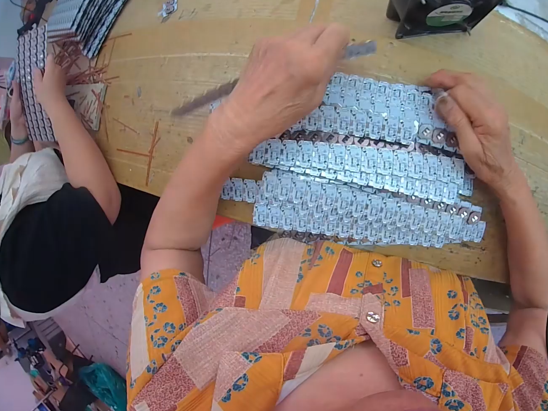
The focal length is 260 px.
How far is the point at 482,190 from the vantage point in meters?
0.256

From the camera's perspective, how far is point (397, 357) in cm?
14.7

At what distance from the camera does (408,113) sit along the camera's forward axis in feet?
0.824

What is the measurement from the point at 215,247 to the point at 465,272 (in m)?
1.155

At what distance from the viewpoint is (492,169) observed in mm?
189

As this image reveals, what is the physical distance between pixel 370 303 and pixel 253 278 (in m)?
0.123

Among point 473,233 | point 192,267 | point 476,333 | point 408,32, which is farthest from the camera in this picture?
point 192,267

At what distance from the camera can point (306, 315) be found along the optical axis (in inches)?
8.60

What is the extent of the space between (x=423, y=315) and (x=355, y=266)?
0.100 metres

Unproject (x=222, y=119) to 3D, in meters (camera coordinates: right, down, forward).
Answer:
(-0.048, -0.075, 0.219)

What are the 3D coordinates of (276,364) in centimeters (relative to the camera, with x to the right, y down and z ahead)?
(-0.3, 11.2, 15.8)

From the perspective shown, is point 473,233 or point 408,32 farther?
point 473,233

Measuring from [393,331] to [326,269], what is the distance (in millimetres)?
97

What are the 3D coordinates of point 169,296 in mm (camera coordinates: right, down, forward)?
(-113, 93, 245)

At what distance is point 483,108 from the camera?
17.0cm

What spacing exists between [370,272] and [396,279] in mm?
32

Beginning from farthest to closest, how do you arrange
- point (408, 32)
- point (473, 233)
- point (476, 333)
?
point (473, 233), point (408, 32), point (476, 333)

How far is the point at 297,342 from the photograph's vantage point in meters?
0.195

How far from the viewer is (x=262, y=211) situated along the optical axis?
0.336m

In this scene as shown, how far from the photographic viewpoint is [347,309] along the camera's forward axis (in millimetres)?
215

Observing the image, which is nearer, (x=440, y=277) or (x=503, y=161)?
(x=503, y=161)

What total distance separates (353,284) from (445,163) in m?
0.172

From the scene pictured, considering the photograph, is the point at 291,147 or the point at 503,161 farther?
the point at 291,147
